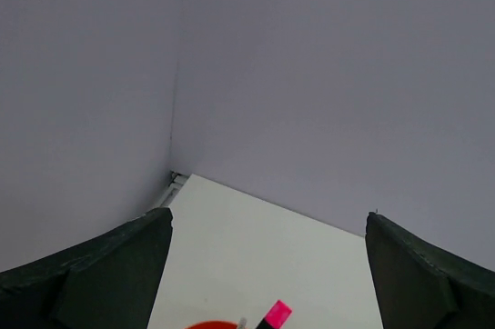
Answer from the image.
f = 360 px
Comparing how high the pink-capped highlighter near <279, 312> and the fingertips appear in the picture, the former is lower.
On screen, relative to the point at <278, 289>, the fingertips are higher.
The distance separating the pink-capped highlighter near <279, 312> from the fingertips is 37.0 centimeters.
